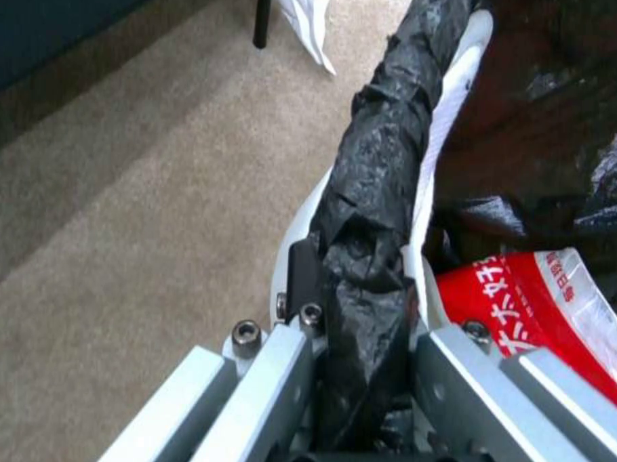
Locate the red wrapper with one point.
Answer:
[523, 297]

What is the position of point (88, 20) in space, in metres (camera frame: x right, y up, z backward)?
(-0.222, 0.159, -0.330)

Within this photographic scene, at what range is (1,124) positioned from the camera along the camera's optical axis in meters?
0.446

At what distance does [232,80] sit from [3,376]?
0.442 metres

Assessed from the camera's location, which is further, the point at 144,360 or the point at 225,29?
the point at 225,29

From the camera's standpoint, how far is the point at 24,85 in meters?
0.476

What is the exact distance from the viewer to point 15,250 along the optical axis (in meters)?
0.396

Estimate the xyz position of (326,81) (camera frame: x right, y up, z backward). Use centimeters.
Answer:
(3.5, 21.9, -64.8)

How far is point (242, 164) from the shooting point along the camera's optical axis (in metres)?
0.529

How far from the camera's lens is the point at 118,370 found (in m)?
0.380

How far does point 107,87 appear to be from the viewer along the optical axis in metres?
0.512

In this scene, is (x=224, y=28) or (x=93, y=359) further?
(x=224, y=28)

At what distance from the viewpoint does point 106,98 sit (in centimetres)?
50.5

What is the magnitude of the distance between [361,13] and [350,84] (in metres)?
0.177

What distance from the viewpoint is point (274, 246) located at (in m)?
0.492

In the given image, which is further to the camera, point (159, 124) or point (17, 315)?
point (159, 124)

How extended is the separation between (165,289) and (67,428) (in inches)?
5.83

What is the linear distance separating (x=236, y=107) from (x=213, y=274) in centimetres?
23.4
